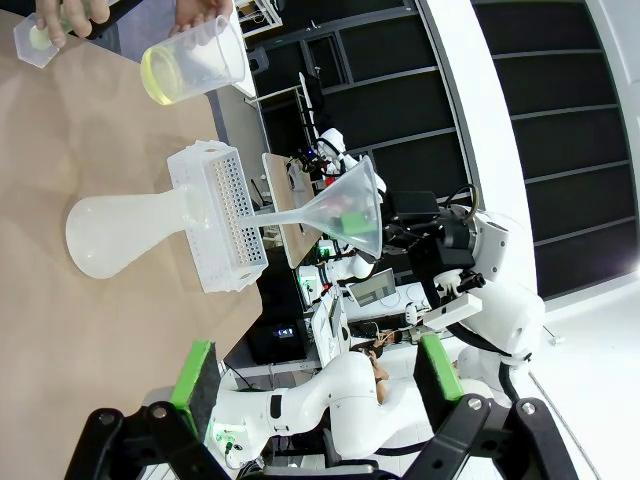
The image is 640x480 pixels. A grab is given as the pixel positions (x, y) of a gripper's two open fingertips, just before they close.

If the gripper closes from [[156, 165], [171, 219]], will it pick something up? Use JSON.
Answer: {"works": false, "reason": "finger_hits_object"}

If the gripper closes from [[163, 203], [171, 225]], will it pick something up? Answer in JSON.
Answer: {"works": false, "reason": "too_narrow"}

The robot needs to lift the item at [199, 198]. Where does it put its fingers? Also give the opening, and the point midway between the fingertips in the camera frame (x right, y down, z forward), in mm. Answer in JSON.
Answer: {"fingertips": [[158, 183], [177, 245]], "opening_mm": 69, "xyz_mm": [-160, -34, 360]}

